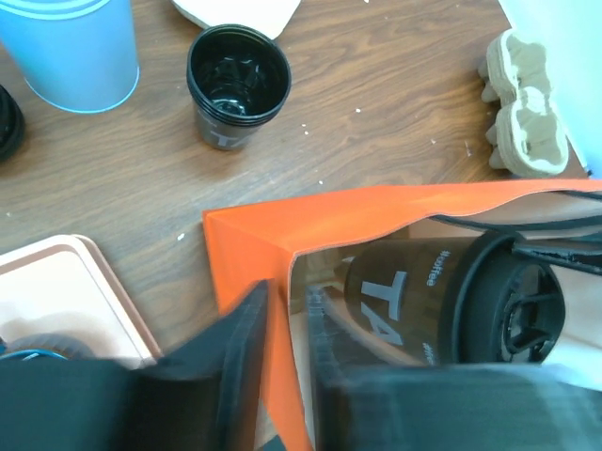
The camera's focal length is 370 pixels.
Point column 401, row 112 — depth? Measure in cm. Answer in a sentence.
The z-distance from the camera to point column 401, row 112 is 50.7cm.
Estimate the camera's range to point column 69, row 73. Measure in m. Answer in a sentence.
The estimated depth of point column 69, row 73 from the camera is 0.306m.
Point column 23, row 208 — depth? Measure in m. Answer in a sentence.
The distance between the lens and point column 23, row 208 is 0.334m.
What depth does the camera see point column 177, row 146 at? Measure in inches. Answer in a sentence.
Along the camera's viewing axis, point column 177, row 146 is 15.5in out.
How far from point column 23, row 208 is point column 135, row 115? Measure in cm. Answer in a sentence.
distance from point column 135, row 115 to point column 23, row 208 is roughly 13.8cm
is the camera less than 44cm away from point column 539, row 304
Yes.
